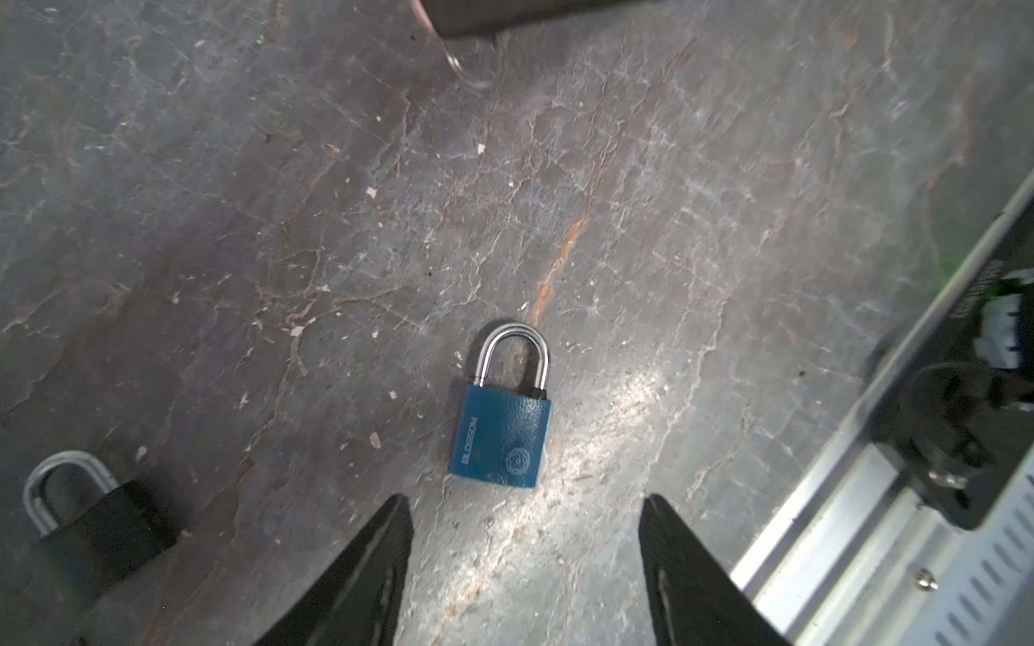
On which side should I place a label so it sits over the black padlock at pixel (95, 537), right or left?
Left

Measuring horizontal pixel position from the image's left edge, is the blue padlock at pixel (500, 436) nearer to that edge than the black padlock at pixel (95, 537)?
No

